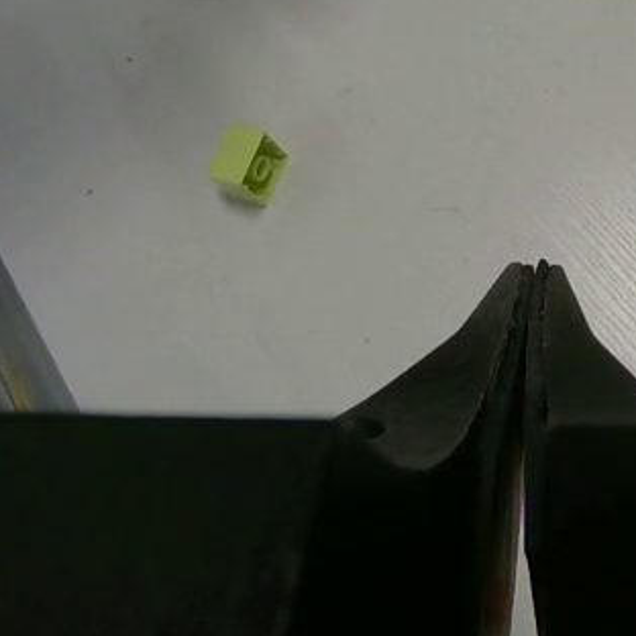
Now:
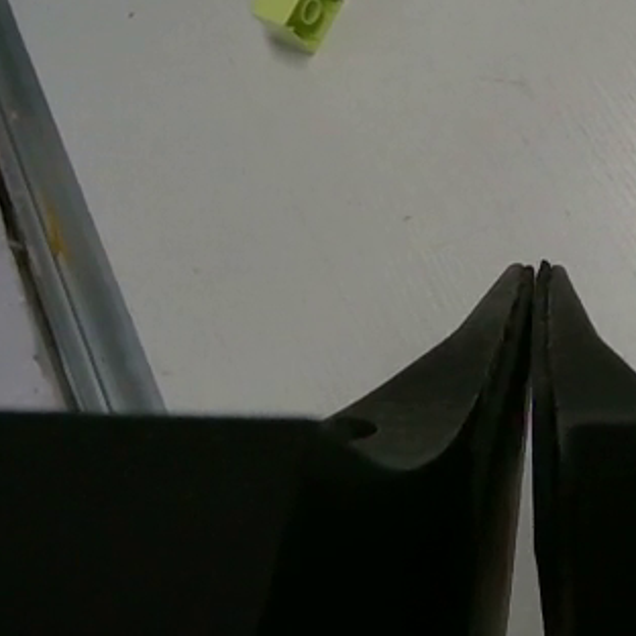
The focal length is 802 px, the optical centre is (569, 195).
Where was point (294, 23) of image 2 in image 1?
[248, 181]
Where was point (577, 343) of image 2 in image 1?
on the gripper
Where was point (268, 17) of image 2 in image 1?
[224, 178]
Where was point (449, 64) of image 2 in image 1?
[389, 200]
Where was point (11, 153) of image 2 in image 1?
out of view
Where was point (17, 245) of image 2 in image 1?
out of view
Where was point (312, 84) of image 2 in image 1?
[267, 233]
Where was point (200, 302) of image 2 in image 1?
hidden
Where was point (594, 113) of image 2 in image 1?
[521, 226]
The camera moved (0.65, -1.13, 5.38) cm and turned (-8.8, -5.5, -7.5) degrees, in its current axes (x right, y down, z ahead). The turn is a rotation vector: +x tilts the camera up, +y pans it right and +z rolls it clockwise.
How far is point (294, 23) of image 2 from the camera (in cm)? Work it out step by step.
In image 1: (248, 181)
Lens distortion: small
With the camera's turn undone = (248, 181) rotated by (8.8, 5.5, 7.5) degrees = (342, 23)
Disparity in x = 342 - 294 = 48 px
Pixels from centre = 342 - 569 = -227 px
Depth = (focal length * move right - pixels from centre * move ahead) / disparity = (802 * 0.65 - (-227) * 5.38) / 48 = (521.3 - (-1221.26)) / 48 = 1742.56 / 48 = 36.3 cm
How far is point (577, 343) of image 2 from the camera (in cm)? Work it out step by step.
In image 1: it moves with the camera, so can't triangulate
Estimated depth ~ 10.4 cm
